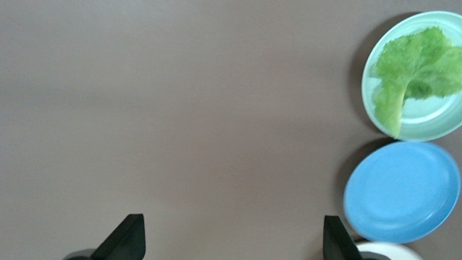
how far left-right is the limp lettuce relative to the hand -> 262 millimeters to the right.
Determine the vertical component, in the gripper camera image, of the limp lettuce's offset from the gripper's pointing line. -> 113 millimeters up.
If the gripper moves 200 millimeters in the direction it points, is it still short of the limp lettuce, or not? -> Yes.
